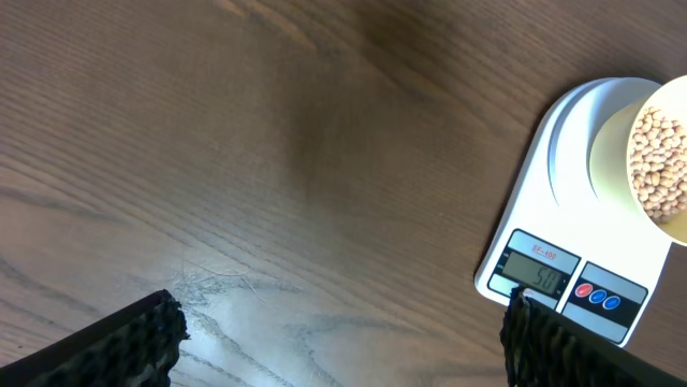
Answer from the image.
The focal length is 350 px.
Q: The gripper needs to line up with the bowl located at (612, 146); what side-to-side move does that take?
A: Maybe 18.9 cm to the right.
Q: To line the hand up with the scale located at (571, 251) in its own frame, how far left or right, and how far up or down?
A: You'd move 18.7 cm to the right and 9.5 cm down.
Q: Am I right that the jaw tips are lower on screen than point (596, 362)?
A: No.
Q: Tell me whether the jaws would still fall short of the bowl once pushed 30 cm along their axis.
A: No.
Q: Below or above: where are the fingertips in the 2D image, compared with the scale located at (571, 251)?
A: The fingertips appear below the scale located at (571, 251) in the 2D image.
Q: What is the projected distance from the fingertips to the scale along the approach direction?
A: Close to 16.6 cm.
